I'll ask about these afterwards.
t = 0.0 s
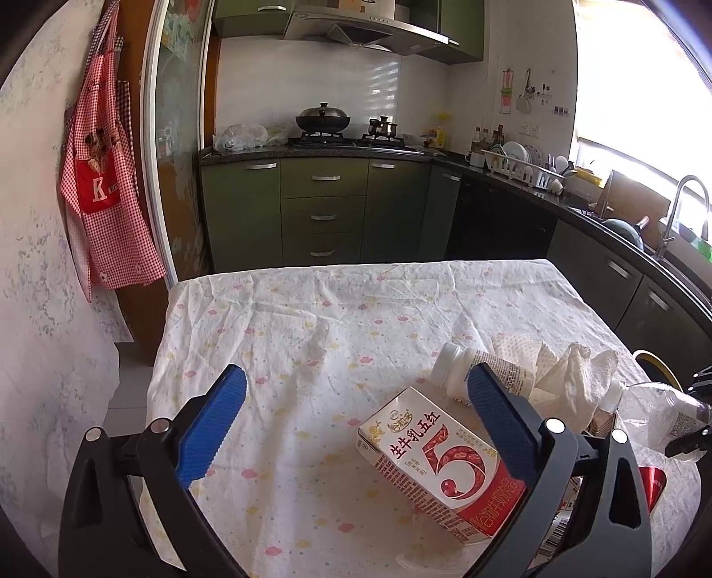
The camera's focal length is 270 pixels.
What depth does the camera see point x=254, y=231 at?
That's 136.1 centimeters.
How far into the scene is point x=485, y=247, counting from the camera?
That's 119.8 centimeters.
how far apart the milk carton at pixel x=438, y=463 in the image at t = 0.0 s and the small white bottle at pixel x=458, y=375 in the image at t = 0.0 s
approx 7.8 centimeters
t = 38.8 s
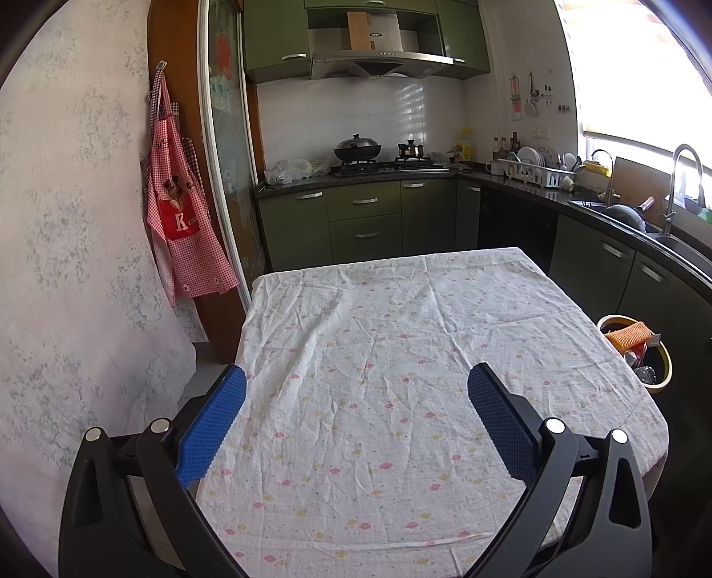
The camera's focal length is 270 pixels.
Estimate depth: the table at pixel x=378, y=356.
Around 37.0 centimeters.
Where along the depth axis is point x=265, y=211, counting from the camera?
I'd estimate 154.2 centimeters.
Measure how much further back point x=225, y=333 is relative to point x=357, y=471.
It's 100.1 centimeters farther away.
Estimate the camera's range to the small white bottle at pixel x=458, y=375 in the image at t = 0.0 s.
The camera is 19.7 centimeters from the small white bottle at pixel x=458, y=375 in the image at t = 0.0 s.
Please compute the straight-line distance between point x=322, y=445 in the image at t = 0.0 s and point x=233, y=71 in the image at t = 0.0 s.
Somewhere around 198.2 centimeters.
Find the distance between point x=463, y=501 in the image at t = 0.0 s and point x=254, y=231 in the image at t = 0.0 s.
They're about 144.9 centimeters apart.
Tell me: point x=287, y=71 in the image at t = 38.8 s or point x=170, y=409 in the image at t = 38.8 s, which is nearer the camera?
Point x=170, y=409 in the image at t = 38.8 s, I think.
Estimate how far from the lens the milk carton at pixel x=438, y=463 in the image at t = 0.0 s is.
The depth is 13.7 centimeters.
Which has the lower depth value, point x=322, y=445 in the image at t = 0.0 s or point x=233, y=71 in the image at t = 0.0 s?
Point x=322, y=445 in the image at t = 0.0 s, by the look of it.
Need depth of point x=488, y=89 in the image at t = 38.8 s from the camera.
149.3 centimeters or so.
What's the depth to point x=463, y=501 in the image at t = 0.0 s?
Maybe 11.3 centimeters.
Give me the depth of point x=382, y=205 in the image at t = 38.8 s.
About 164.0 centimeters from the camera.
